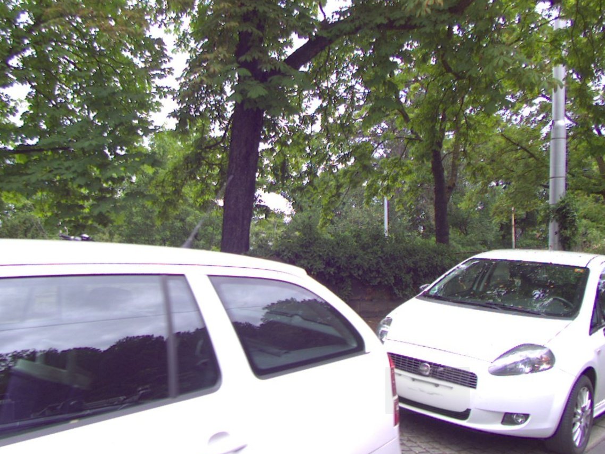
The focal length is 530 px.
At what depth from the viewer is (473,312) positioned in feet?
15.0

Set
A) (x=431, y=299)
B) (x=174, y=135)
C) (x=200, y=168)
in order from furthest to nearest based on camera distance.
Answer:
(x=200, y=168) > (x=174, y=135) > (x=431, y=299)

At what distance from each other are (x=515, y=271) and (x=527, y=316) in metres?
0.71

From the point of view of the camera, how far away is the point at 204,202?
41.4 feet

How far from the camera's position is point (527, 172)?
20.9 meters

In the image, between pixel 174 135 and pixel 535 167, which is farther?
pixel 535 167

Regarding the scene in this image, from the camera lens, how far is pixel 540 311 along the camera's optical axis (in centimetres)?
450

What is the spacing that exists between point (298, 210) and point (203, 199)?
29819 mm

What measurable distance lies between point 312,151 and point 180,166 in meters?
2.85

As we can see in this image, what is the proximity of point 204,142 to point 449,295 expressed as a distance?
281 inches

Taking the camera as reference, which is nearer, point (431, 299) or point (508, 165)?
point (431, 299)

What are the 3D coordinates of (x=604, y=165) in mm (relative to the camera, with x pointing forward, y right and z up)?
(20160, 10376, 2032)

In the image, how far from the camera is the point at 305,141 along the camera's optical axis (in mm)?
11462

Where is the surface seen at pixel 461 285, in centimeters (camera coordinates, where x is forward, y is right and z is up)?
(532, 150, -55)

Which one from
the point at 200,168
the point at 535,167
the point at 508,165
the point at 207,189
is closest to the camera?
the point at 200,168

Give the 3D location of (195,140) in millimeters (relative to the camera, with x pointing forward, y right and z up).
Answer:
(10881, -2231, 1726)

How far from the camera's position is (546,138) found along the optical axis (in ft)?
61.6

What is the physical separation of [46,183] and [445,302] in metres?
6.72

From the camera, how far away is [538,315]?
444cm

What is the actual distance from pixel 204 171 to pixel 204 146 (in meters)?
1.54

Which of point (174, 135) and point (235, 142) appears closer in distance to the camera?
point (235, 142)

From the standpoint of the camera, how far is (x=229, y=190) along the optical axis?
8619 millimetres

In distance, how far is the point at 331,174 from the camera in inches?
513
